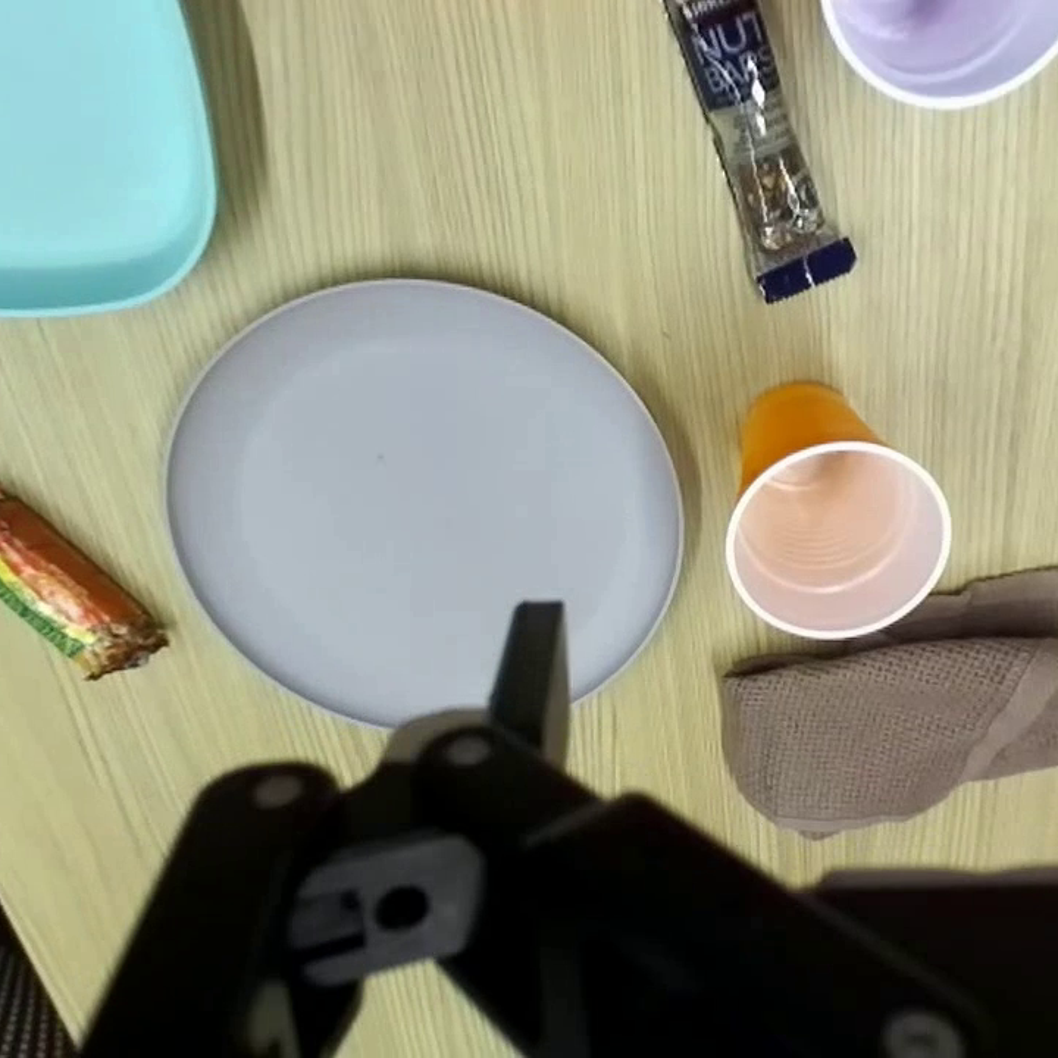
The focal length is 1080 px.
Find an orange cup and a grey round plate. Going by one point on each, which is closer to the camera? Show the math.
Orange cup: at (791, 419), depth ≈ 48.2 cm
Grey round plate: at (396, 470), depth ≈ 55.7 cm
Compare the depths: 48.2 < 55.7
Answer: orange cup
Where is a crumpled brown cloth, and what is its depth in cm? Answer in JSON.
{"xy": [925, 720], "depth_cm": 59.7}
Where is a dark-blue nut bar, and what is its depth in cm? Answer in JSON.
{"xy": [763, 163], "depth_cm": 47.5}
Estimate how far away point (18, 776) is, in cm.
65.0
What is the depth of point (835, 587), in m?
0.497
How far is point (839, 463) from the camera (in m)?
0.554
